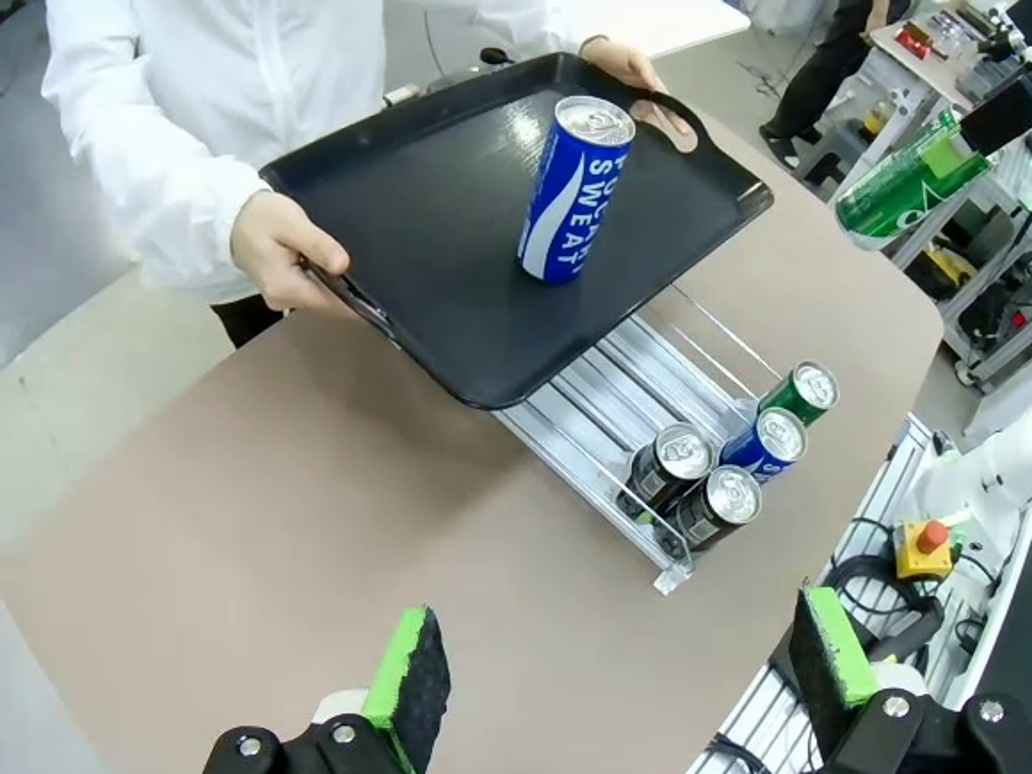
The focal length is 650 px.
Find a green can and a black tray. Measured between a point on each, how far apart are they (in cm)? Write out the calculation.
Green can: at (808, 390), depth ≈ 56.7 cm
Black tray: at (420, 187), depth ≈ 52.6 cm
Gap across the image ≈ 39.2 cm
Depth gap = 56.7 - 52.6 = 4.1 cm
Total distance = √(gap across the image² + depth gap²) = √(39.2² + 4.1²) = 39.4 cm
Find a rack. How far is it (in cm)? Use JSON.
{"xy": [669, 365], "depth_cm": 71.2}
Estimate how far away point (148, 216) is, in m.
0.426
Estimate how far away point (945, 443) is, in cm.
95.9
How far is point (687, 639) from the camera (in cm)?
58.6
